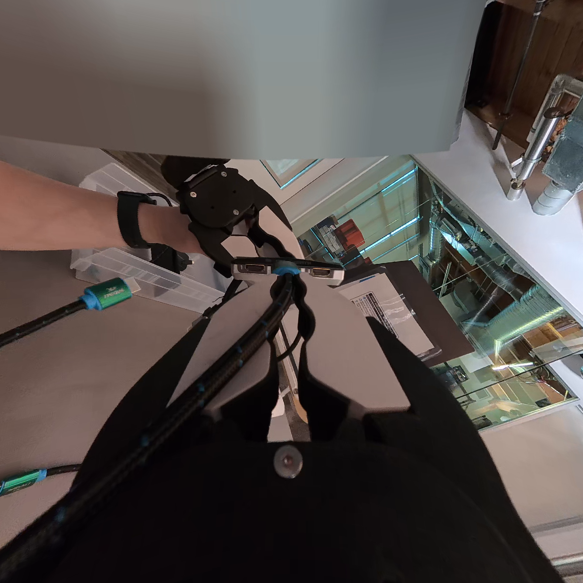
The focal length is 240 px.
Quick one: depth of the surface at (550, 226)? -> 2.28 m.
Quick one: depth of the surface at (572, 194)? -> 2.04 m.
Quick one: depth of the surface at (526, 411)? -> 3.00 m.
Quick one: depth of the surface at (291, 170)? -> 3.41 m.
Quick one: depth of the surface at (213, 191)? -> 0.24 m.
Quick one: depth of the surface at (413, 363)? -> 0.08 m.
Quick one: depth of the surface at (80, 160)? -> 0.51 m.
